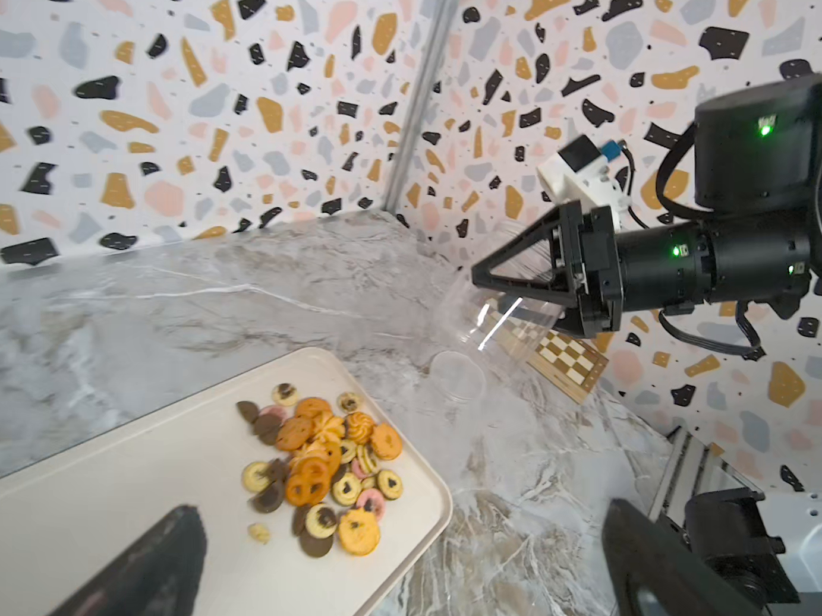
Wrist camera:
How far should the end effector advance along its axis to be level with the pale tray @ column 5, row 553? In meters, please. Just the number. 0.13
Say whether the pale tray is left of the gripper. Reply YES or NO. YES
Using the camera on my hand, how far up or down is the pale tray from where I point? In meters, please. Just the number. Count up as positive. -0.21
